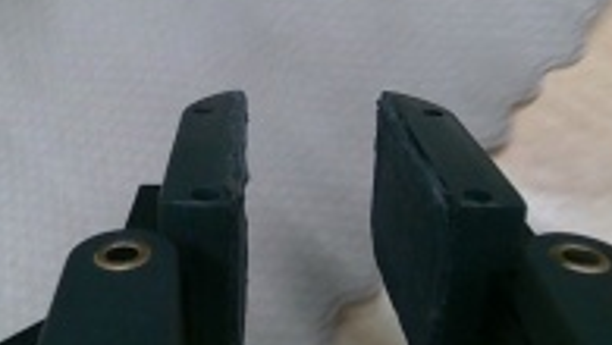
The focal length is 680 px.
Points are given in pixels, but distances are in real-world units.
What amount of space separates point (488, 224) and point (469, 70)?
0.09m

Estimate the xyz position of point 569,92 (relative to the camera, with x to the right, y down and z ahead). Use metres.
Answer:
(0.055, -0.017, 0.147)

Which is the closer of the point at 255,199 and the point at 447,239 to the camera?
the point at 447,239

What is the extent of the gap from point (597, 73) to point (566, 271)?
0.09 m

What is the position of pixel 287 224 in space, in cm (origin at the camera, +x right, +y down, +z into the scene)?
(-0.4, 1.0, 13.8)

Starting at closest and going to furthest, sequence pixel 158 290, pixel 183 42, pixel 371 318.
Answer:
pixel 158 290, pixel 371 318, pixel 183 42

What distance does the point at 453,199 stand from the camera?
73mm

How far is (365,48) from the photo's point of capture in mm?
156

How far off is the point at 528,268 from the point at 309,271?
0.220ft

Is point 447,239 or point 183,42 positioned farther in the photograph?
point 183,42

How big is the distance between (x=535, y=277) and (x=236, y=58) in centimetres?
10.4

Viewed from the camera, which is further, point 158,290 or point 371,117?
point 371,117

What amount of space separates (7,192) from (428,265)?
104 millimetres

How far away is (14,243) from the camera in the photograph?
140 mm

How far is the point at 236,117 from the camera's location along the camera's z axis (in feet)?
0.31

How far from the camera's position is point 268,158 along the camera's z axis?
0.14 m

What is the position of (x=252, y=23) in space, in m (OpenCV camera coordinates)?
(-0.013, -0.036, 0.162)

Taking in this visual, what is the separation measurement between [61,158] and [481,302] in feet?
0.35

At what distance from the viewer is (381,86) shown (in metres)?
0.15

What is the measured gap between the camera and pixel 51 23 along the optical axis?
0.547ft

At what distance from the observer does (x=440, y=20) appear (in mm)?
158

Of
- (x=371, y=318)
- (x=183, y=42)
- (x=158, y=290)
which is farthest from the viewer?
(x=183, y=42)

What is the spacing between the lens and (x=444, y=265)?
0.07m
